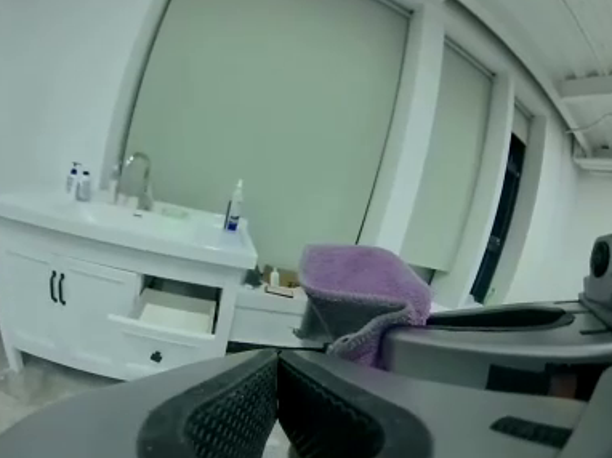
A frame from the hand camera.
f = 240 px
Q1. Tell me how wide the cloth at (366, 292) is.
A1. 6.7 cm

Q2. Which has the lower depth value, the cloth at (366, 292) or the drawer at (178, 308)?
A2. the cloth

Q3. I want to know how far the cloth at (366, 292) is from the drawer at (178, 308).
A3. 81.3 cm

